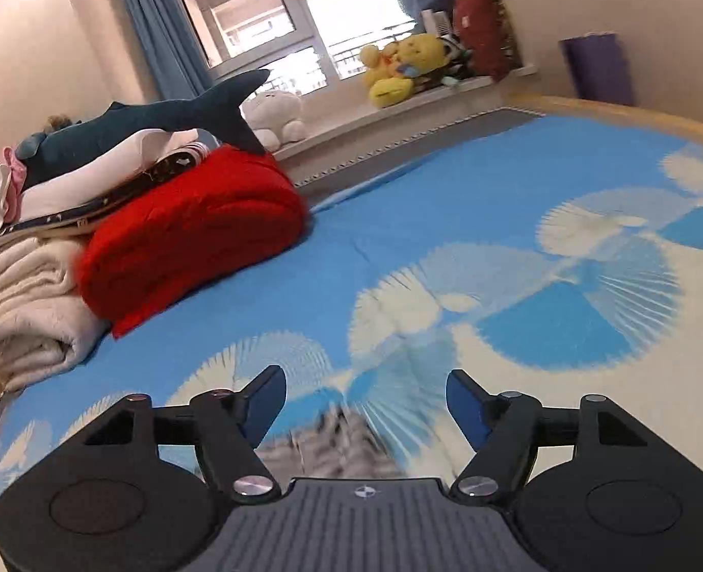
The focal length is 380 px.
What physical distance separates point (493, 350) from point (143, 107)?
101.3cm

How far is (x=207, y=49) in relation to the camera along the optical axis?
170.6cm

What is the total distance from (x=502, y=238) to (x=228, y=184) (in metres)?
0.546

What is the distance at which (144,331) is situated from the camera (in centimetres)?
77.0

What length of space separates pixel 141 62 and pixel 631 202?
6.441 ft

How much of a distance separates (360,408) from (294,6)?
215.4 centimetres

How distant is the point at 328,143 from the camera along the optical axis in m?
1.224

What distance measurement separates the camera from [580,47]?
35.15 inches

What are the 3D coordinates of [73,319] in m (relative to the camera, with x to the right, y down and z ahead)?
(-0.702, 0.082, 0.773)

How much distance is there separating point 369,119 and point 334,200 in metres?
0.444

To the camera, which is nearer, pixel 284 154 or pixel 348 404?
pixel 348 404

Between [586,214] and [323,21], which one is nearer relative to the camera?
[586,214]

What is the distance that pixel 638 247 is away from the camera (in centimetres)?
37.3

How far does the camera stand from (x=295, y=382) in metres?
0.445

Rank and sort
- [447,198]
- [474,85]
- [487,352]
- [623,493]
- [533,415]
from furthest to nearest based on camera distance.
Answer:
[474,85]
[447,198]
[487,352]
[533,415]
[623,493]

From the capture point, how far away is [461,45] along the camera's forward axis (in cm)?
122.0

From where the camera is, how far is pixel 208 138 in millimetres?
913

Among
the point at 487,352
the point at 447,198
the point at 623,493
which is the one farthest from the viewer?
the point at 447,198

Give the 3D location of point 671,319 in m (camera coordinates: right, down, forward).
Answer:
(0.309, 0.033, 0.272)

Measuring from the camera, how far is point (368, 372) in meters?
0.408

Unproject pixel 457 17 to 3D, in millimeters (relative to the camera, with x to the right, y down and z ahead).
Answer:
(411, -1082, 1211)

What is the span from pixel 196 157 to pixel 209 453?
90.8 cm

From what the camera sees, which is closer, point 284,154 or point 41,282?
point 41,282
